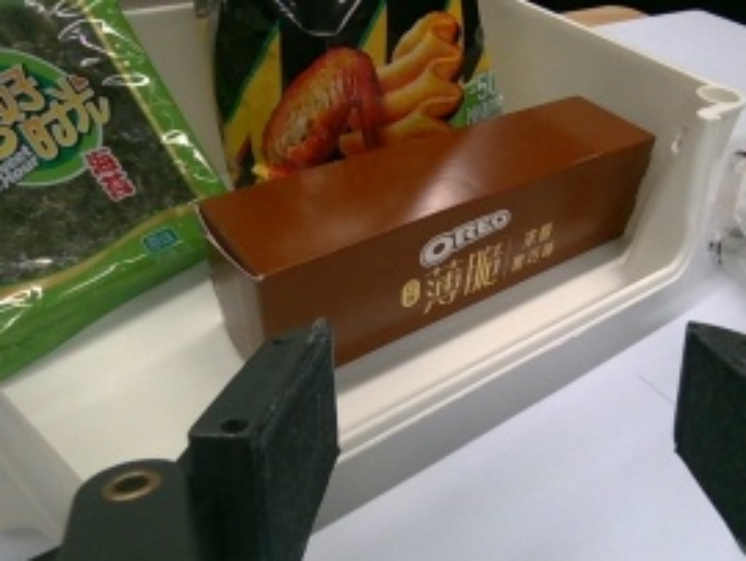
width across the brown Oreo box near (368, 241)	6.7 centimetres
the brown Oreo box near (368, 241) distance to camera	19.1 centimetres
